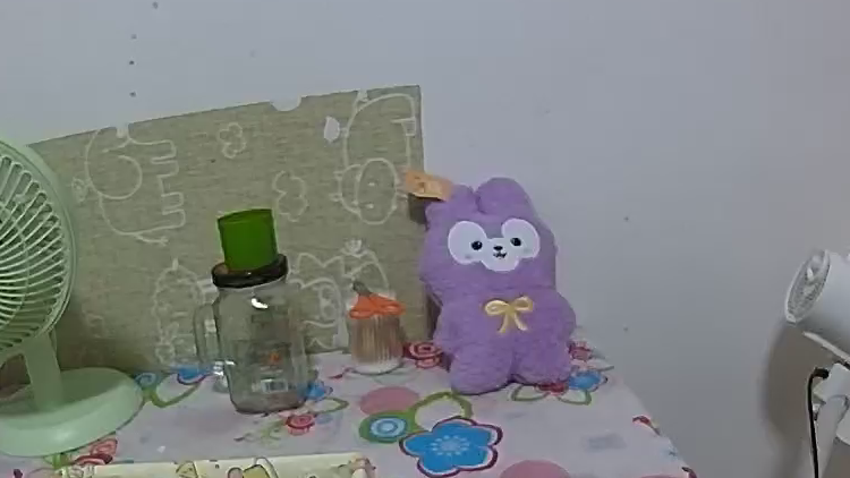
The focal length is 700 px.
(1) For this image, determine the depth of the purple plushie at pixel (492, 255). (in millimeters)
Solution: 652
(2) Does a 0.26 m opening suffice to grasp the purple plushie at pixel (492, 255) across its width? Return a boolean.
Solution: true
